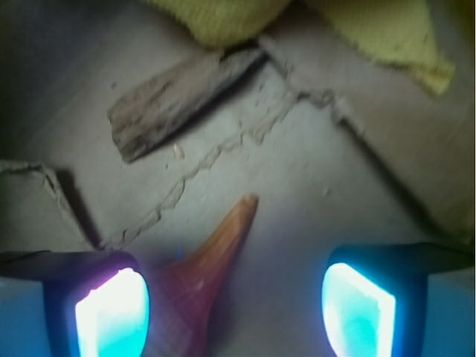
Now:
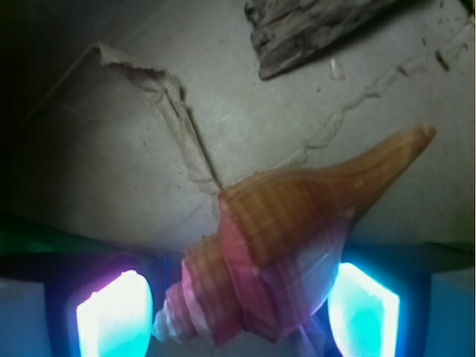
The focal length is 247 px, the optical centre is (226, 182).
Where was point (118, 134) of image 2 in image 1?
[30, 208]
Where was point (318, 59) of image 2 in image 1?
[165, 144]
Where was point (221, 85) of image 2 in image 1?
[98, 169]
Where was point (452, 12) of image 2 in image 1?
[270, 92]
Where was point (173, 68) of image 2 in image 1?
[65, 158]
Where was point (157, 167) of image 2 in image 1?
[57, 231]
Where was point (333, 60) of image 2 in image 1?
[175, 144]
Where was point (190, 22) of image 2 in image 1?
[75, 124]
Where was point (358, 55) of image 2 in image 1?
[192, 139]
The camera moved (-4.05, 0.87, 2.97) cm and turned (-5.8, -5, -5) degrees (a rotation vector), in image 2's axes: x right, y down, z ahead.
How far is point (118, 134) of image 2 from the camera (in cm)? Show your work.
In image 1: (30, 208)
Lens distortion: too large to triangulate
Depth: about 7.5 cm
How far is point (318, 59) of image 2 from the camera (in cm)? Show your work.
In image 1: (165, 144)
Lens distortion: small
Without the rotation = (165, 144) rotated by (5.8, 5, 5) degrees = (191, 114)
Parallax in x = 191 - 318 = -127 px
Pixels from centre = 191 - 226 = -35 px
Depth = (focal length * move right - pixels from centre * move ahead) / parallax = (247 * (-4.05) - (-35) * 2.97) / (-127) = (-1000.35 - (-103.95)) / (-127) = -896.4 / (-127) = 7.1 cm
